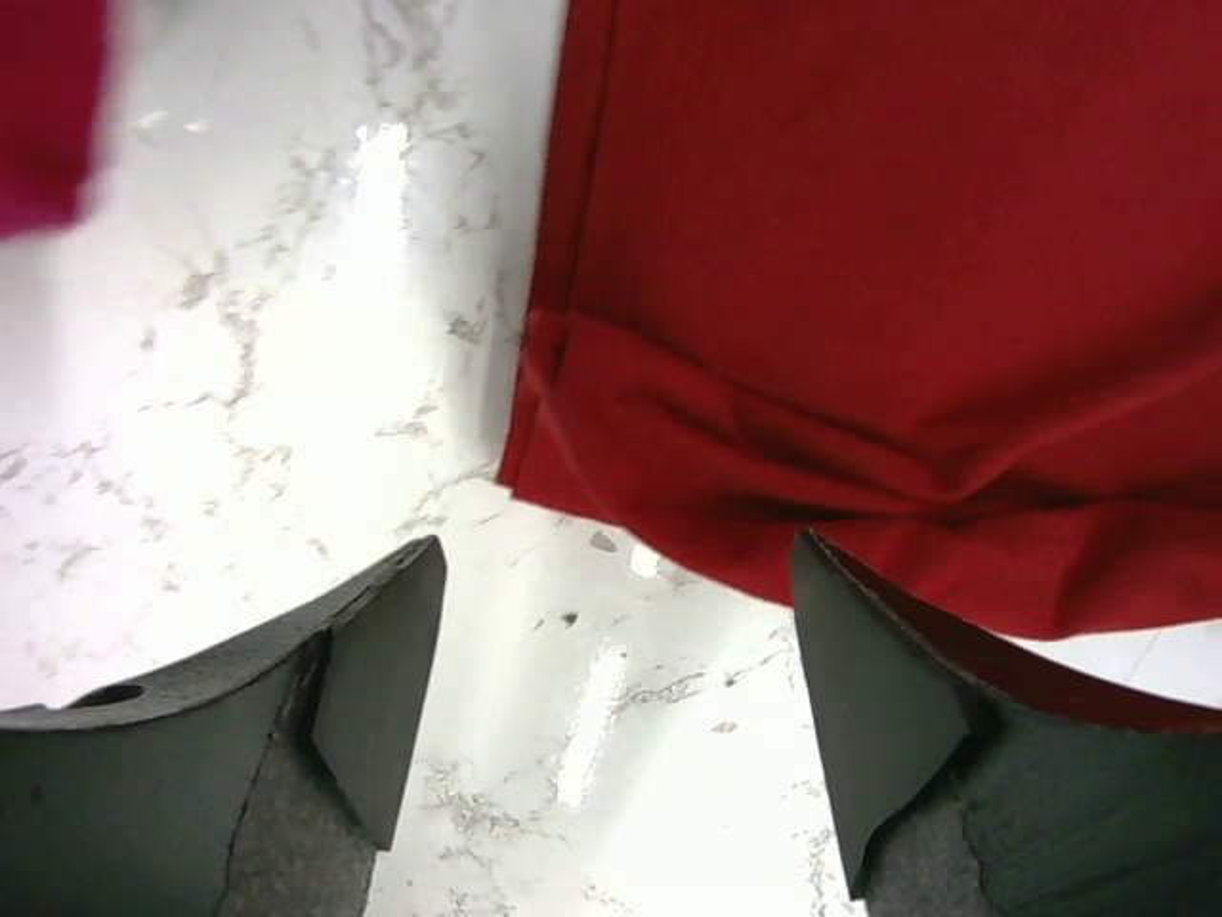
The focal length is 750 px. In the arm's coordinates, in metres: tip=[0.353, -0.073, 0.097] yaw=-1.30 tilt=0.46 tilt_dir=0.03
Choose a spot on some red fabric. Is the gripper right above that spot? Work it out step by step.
Red fabric: at (881, 258)
Going straight down, the gripper lands at: (586, 419)
Gap right in the image ≈ 0.089 m
Gap up in the image ≈ 0.041 m
Image right, in the arm's axes = (cos(yaw), sin(yaw)) = (cos(-1.30), sin(-1.30)) = (0.267, -0.964)
Image up, in the arm's axes = (-sin(yaw), cos(yaw)) = (0.964, 0.267)
Move = gap right · image right + gap up · image up = 0.089 · (0.267, -0.964) + 0.041 · (0.964, 0.267) = (0.063, -0.075) m
Target = tip + move = (0.353, -0.073) + (0.063, -0.075) = (0.416, -0.148) m
Length of the move = √(0.063² + (-0.075)²) = 0.098 m
Lined up (within 0.02 m)? 0.098 ≥ 0.02, so no
